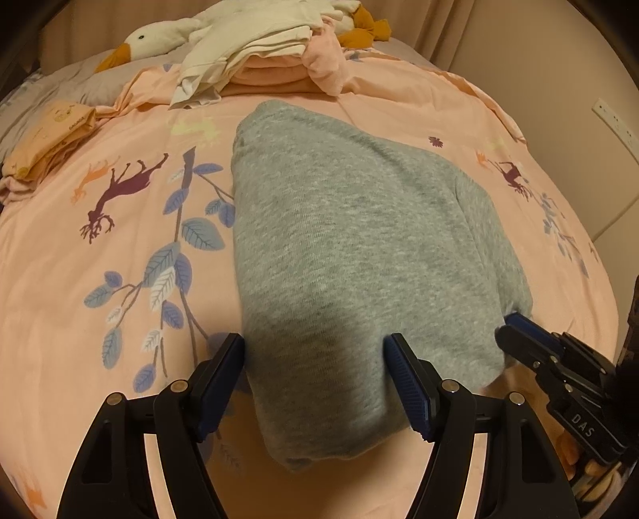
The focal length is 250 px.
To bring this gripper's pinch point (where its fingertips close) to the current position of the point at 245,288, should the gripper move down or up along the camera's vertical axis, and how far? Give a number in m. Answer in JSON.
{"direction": "up", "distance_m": 0.028}

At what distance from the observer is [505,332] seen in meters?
0.131

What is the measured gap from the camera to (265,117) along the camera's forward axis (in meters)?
0.164

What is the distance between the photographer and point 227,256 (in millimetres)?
165

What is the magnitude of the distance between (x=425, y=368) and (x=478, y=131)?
583 mm

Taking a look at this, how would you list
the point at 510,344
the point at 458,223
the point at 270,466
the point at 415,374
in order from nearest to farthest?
the point at 415,374 → the point at 270,466 → the point at 510,344 → the point at 458,223

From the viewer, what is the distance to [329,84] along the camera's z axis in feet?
0.991

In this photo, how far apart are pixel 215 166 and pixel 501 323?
0.287 meters

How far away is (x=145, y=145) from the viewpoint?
0.223 m

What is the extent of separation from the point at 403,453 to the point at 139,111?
54.9 centimetres

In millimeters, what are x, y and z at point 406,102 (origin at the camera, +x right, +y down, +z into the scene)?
(183, -360, 397)

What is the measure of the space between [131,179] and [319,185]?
0.712 feet

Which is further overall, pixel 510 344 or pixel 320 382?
pixel 510 344

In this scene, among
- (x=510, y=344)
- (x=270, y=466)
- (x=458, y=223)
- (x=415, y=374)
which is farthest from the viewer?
(x=458, y=223)

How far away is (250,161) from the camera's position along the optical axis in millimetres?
151

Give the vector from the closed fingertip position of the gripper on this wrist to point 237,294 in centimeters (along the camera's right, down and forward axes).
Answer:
(-5.1, -2.2, 2.0)

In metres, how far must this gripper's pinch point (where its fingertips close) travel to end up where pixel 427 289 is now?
0.069

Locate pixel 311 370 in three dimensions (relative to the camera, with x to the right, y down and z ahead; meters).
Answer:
(-0.003, 0.040, 0.099)

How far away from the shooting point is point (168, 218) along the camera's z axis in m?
0.176

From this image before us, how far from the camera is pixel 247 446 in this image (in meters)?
0.107

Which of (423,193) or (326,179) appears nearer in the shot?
(326,179)

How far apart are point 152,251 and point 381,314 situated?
0.168 metres

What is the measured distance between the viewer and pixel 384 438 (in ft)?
0.302

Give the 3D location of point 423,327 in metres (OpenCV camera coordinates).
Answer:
(0.057, 0.028, 0.123)

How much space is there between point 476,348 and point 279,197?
151mm

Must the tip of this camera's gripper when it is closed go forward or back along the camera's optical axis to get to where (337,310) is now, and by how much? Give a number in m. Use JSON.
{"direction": "back", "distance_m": 0.023}
